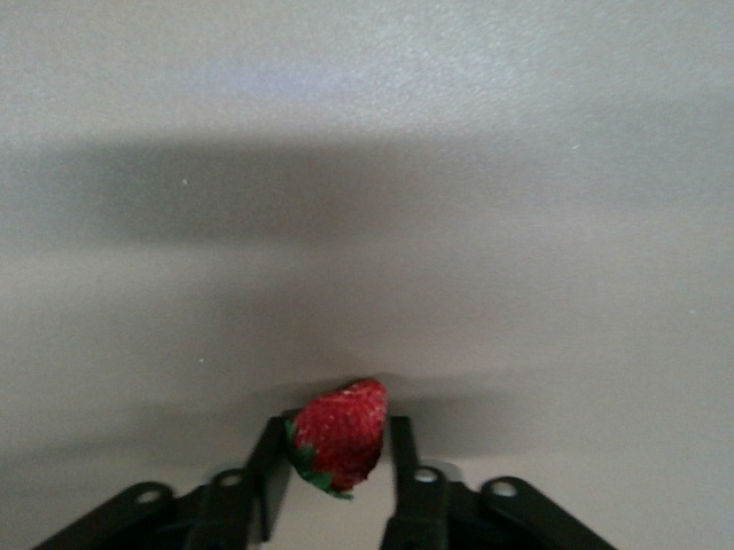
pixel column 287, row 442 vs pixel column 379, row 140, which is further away pixel column 287, row 442
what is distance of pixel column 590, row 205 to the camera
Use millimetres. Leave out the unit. 132
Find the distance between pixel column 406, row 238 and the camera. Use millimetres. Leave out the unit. 133
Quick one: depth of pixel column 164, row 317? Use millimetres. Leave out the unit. 138
